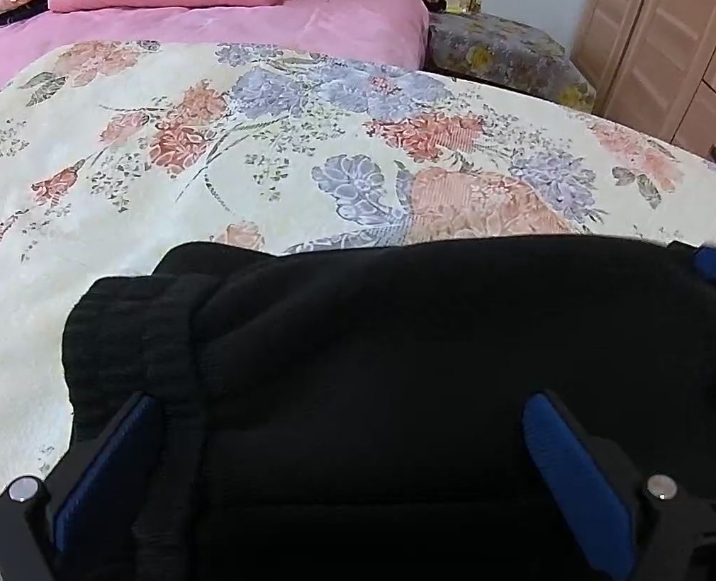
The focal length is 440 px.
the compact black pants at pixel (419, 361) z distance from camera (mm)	111
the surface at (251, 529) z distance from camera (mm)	88
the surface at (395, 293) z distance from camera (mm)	117
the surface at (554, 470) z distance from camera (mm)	89
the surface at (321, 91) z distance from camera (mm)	332
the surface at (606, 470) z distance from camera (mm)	72
